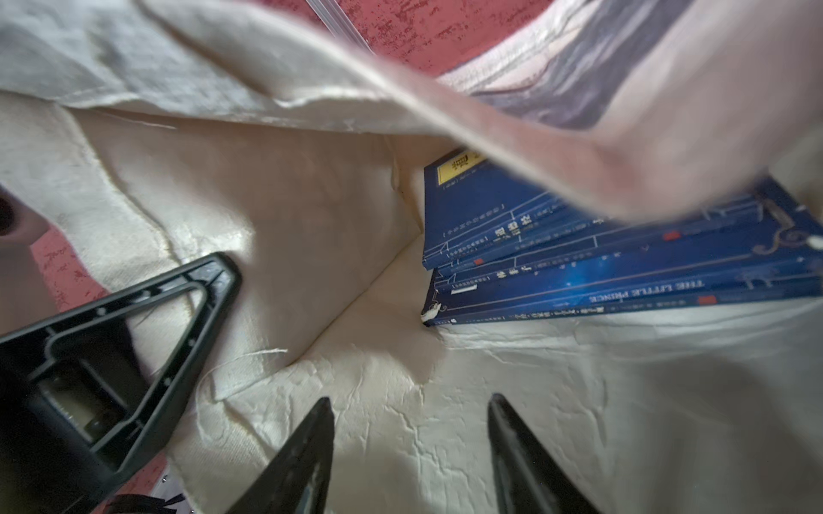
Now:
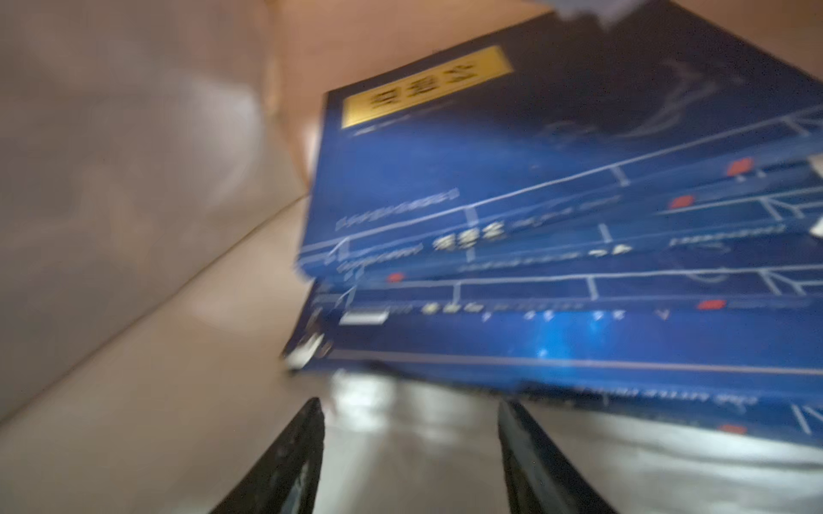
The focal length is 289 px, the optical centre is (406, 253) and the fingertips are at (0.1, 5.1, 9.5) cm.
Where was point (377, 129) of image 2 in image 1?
[458, 181]
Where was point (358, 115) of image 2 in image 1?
[447, 175]
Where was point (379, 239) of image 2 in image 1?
[465, 237]
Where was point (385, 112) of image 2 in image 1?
[461, 171]
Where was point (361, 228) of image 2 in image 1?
[454, 235]
